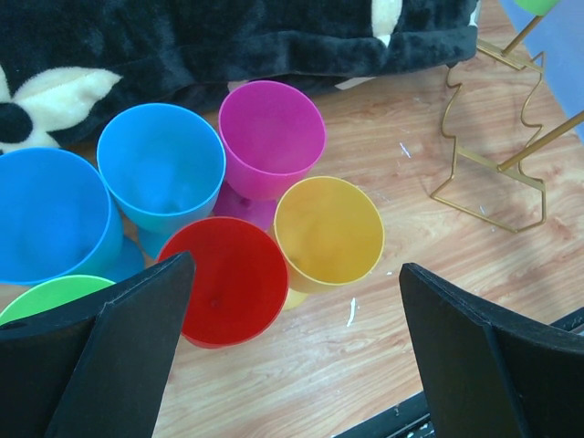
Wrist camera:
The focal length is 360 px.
Left/right direction to push the pillow near (x=82, y=61) to the red cup near (x=240, y=285): right.
The vertical direction in the picture that takes the red cup near (x=240, y=285) to the pillow near (x=82, y=61) is up.
